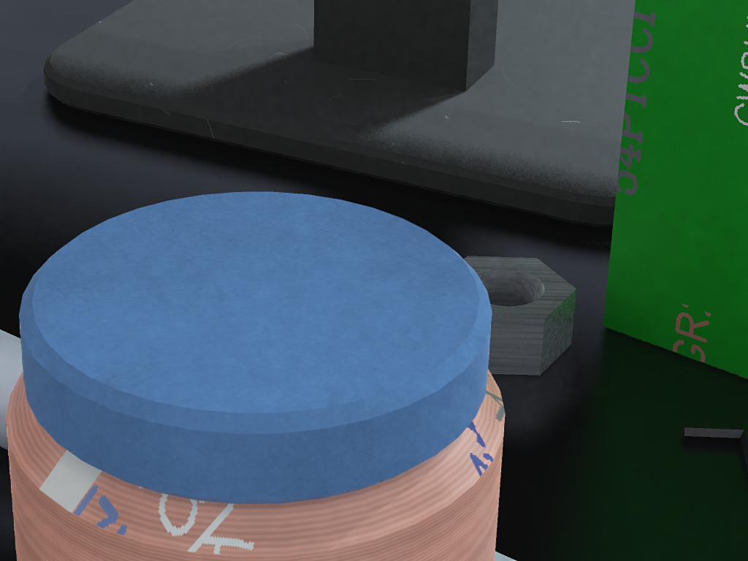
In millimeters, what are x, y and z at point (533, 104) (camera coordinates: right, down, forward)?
(51, -56, 621)

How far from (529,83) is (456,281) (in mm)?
350

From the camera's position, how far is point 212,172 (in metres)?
0.594

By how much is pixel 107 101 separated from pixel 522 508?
0.240 m

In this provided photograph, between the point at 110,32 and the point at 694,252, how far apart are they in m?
0.255

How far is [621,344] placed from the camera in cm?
51.1

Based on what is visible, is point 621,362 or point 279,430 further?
point 621,362

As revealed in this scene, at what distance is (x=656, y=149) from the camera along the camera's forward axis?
19.13 inches

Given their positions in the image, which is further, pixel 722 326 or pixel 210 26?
pixel 210 26

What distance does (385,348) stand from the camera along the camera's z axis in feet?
0.904

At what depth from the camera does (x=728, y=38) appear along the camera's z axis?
46.2cm

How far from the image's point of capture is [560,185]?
0.570 meters

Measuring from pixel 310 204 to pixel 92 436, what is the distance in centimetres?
6.4

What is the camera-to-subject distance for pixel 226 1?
2.269 ft

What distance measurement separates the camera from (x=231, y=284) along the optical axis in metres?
0.290

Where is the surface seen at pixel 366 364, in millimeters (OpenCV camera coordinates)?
(-1, 12, 272)
